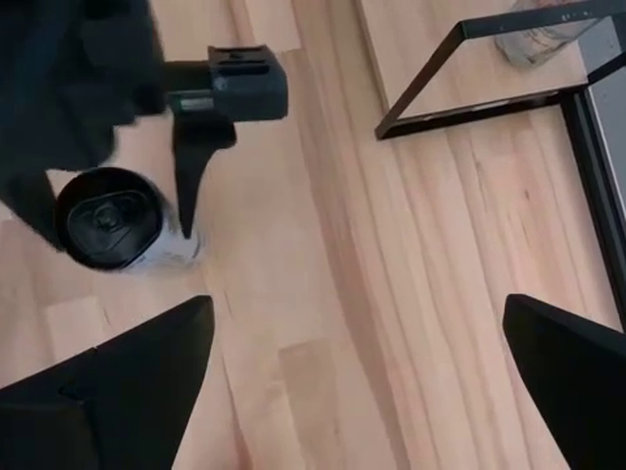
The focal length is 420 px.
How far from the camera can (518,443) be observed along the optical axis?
15.60 inches

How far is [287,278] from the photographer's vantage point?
0.385 meters

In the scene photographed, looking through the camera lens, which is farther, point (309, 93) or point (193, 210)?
point (309, 93)

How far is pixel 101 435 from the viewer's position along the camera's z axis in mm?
63

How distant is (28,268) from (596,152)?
1.758ft

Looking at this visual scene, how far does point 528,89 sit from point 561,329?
0.364m

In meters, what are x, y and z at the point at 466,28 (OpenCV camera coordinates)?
(0.083, -0.112, 0.226)

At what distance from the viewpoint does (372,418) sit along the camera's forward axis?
0.382 meters

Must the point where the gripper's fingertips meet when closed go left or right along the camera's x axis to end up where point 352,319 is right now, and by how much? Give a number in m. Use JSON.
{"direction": "right", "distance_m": 0.023}

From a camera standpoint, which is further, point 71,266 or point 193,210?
point 71,266

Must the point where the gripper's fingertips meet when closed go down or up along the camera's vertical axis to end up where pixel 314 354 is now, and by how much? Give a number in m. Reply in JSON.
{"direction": "down", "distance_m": 0.089}

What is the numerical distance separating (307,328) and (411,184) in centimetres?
16.8

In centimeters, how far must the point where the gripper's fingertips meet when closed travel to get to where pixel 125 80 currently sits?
10.9

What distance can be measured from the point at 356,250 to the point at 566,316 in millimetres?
308

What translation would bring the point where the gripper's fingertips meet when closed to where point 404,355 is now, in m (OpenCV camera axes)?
(0.072, 0.093, 0.282)

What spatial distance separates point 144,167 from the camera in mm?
379

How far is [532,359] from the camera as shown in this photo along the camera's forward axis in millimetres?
93

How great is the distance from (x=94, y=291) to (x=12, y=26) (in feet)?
0.925

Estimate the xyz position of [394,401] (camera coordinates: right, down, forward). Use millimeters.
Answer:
(75, 153, 386)

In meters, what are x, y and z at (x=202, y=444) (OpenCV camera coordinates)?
(-0.094, 0.180, 0.363)

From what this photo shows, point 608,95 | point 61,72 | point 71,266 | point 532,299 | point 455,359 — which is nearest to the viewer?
point 532,299

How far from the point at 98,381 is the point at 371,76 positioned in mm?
400

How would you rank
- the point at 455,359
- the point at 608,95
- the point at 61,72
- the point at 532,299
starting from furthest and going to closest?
the point at 608,95
the point at 455,359
the point at 61,72
the point at 532,299

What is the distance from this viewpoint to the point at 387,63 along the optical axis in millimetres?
365

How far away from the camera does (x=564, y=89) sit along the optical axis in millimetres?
391

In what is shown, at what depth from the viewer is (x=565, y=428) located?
82 mm

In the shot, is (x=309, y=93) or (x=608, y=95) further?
(x=608, y=95)
